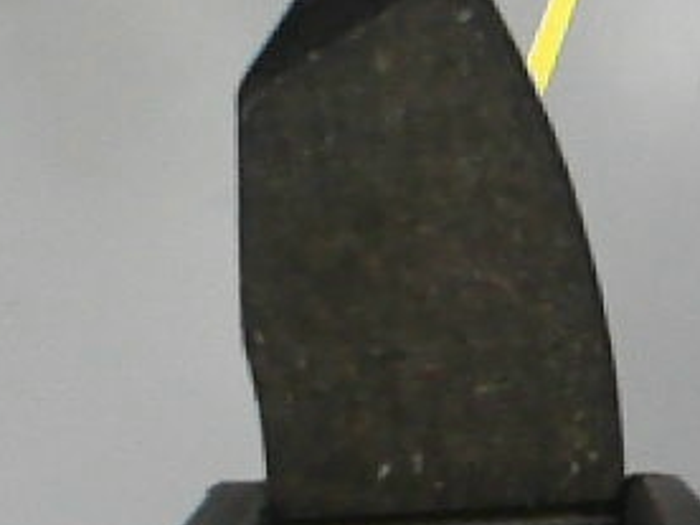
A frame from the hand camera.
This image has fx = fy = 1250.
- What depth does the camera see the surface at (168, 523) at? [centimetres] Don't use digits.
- One hundred fifty centimetres.
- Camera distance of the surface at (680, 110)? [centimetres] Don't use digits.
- Two hundred twenty-two centimetres.
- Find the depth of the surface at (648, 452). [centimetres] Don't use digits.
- One hundred fifty-four centimetres.
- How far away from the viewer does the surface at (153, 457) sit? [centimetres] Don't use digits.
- One hundred sixty centimetres.
